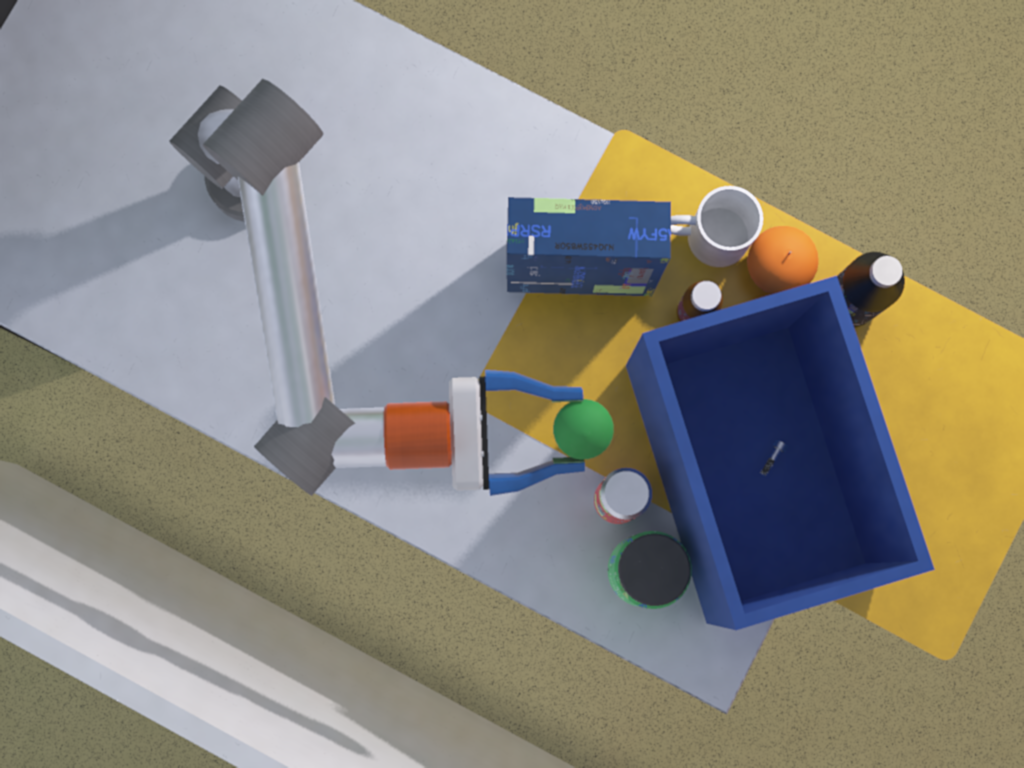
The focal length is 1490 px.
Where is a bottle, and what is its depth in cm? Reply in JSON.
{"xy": [699, 300], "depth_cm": 158.8}
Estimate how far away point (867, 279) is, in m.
1.546
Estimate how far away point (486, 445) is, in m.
1.385
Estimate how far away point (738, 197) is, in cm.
164.1
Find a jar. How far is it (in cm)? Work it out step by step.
Pixel: (650, 570)
Endpoints: (608, 570), (691, 570)
Size in pixels = 691 - 608 = 83 px
True size ≈ 8.5 cm
Distance from the camera = focal length * true size / size in pixels = 1490 * 8.5 / 83 = 152.6 cm
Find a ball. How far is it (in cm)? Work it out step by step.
Pixel: (583, 429)
Endpoints: (554, 435), (612, 423)
Size in pixels = sqrt((612 - 554)^2 + (435 - 423)^2) = 59 px
True size ≈ 5.4 cm
Distance from the camera = focal length * true size / size in pixels = 1490 * 5.4 / 59 = 136.4 cm
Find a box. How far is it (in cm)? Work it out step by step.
Pixel: (587, 246)
Endpoints: (507, 244), (670, 249)
Size in pixels = sqrt((670 - 507)^2 + (249 - 244)^2) = 163 px
True size ≈ 16.3 cm
Distance from the camera = focal length * true size / size in pixels = 1490 * 16.3 / 163 = 149.0 cm
